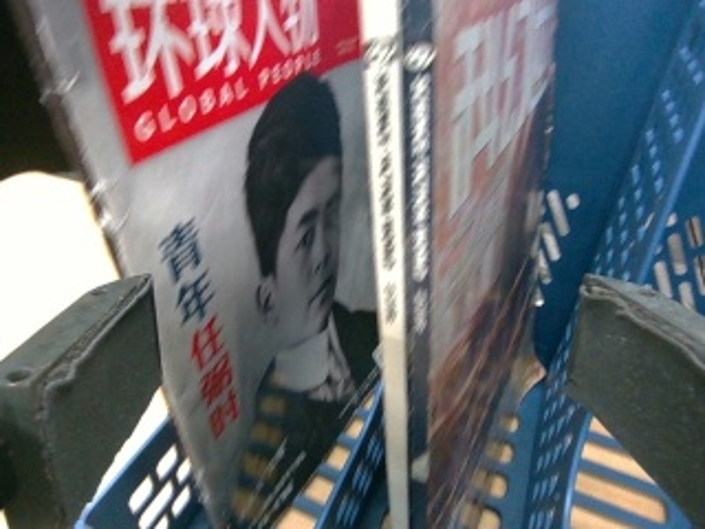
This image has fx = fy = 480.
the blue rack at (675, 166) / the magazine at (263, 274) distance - 16 cm
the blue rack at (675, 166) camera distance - 17 cm
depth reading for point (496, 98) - 14 cm
